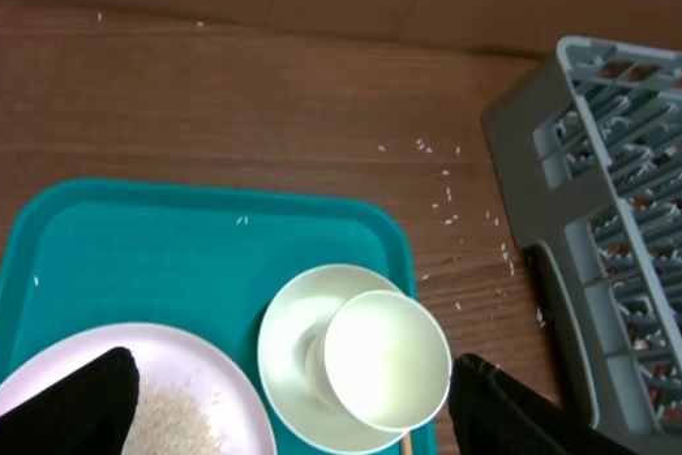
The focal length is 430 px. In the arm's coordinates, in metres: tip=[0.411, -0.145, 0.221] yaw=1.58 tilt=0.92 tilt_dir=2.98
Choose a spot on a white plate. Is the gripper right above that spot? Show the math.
White plate: at (180, 361)
Spot straight below the gripper: (224, 406)
Error right in the image ~ -0.032 m
Error up in the image ~ 0.026 m
Image right, in the arm's axes = (cos(yaw), sin(yaw)) = (cos(1.58), sin(1.58)) = (-0.009, 1.000)
Image up, in the arm's axes = (-sin(yaw), cos(yaw)) = (-1.000, -0.009)
Move = error right * image right + error up * image up = -0.032 * (-0.009, 1.000) + 0.026 * (-1.000, -0.009) = (-0.026, -0.032) m
Goal = tip + move = (0.411, -0.145) + (-0.026, -0.032) = (0.385, -0.177) m
Length of the move = sqrt((-0.026)**2 + (-0.032)**2) = 0.041 m
Lined up (within 0.02 m)? 0.041 >= 0.02, so no
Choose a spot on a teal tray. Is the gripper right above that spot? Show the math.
Teal tray: at (136, 250)
Spot straight below the gripper: (224, 406)
Error right in the image ~ -0.074 m
Error up in the image ~ 0.108 m
Image right, in the arm's axes = (cos(yaw), sin(yaw)) = (cos(1.58), sin(1.58)) = (-0.009, 1.000)
Image up, in the arm's axes = (-sin(yaw), cos(yaw)) = (-1.000, -0.009)
Move = error right * image right + error up * image up = -0.074 * (-0.009, 1.000) + 0.108 * (-1.000, -0.009) = (-0.107, -0.075) m
Goal = tip + move = (0.411, -0.145) + (-0.107, -0.075) = (0.304, -0.220) m
Length of the move = sqrt((-0.107)**2 + (-0.075)**2) = 0.131 m
Lined up (within 0.02 m)? 0.131 >= 0.02, so no
